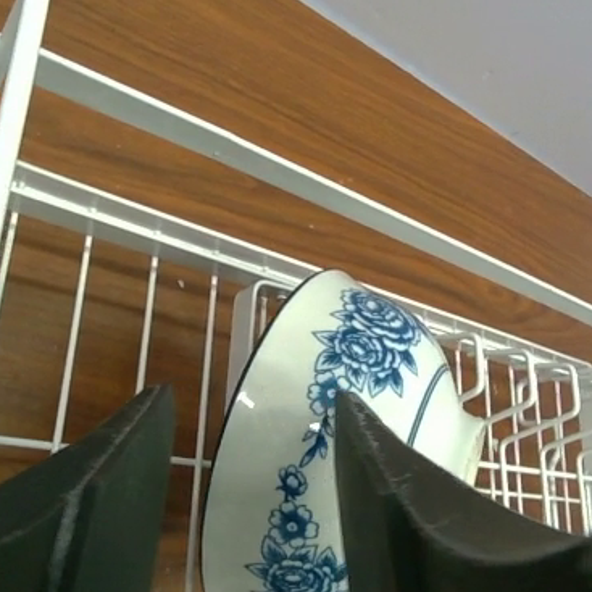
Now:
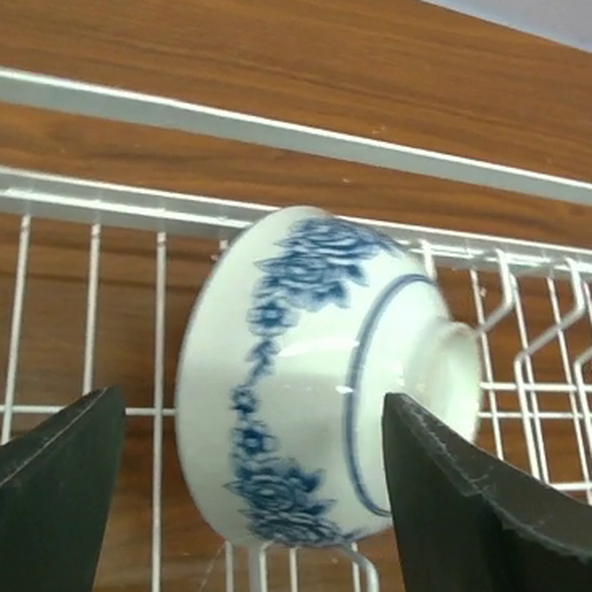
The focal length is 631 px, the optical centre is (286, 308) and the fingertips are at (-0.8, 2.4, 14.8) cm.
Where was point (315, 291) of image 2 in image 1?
[375, 375]
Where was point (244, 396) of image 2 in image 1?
[294, 477]
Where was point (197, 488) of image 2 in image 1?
[209, 560]
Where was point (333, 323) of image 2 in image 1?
[390, 411]
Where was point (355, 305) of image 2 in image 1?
[408, 395]
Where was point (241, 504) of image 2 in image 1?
[257, 585]
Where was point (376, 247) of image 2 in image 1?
[418, 332]
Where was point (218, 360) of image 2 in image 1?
[267, 431]
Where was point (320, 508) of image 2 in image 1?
out of view
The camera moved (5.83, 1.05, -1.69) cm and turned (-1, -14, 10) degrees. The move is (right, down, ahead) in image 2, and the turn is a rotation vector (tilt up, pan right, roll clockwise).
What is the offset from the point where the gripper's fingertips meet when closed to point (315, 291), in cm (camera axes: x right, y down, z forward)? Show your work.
In image 1: (375, 375)
Lens distortion: small
Without the rotation = (375, 375) rotated by (1, 14, -10) degrees = (551, 336)
Disparity in x = 551 − 315 = 236 px
Pixels from centre = 551 − 286 = 265 px
Depth = (focal length × move right − pixels from centre × move ahead) ÷ disparity = (631 × 5.83 − 265 × (-1.69)) ÷ 236 = (3678.73 − (-447.85)) ÷ 236 = 4126.58 ÷ 236 = 17.5 cm
Right of the camera = (x − centre x) × depth ÷ focal length = (315 − 286) × 17.5 ÷ 631 = 0.8 cm
Down from the camera = (y − centre y) × depth ÷ focal length = (291 − 308) × 17.5 ÷ 631 = -0.5 cm
From the fingertips = (right, down, depth) − fingertips = (0.8, -0.5, 17.5) − (-0.8, 2.4, 14.8) = (1.6, -2.9, 2.7) cm
If I closed now, would that point be between the fingertips? no
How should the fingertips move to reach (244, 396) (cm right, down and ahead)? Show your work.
In image 1: (294, 477)
Lens distortion: small
Without the rotation = (294, 477) rotated by (1, 14, -10) degrees = (481, 454)
Disparity in x = 481 − 244 = 237 px
Pixels from centre = 481 − 286 = 195 px
Depth = (focal length × move right − pixels from centre × move ahead) ÷ disparity = (631 × 5.83 − 195 × (-1.69)) ÷ 237 = (3678.73 − (-329.55)) ÷ 237 = 4008.28 ÷ 237 = 16.9 cm
Right of the camera = (x − centre x) × depth ÷ focal length = (244 − 286) × 16.9 ÷ 631 = -1.1 cm
Down from the camera = (y − centre y) × depth ÷ focal length = (396 − 308) × 16.9 ÷ 631 = 2.4 cm
From the fingertips = (right, down, depth) − fingertips = (-1.1, 2.4, 16.9) − (-0.8, 2.4, 14.8) = (-0.3, 0.0, 2.1) cm
If I closed now, would that point be between the fingertips? maybe
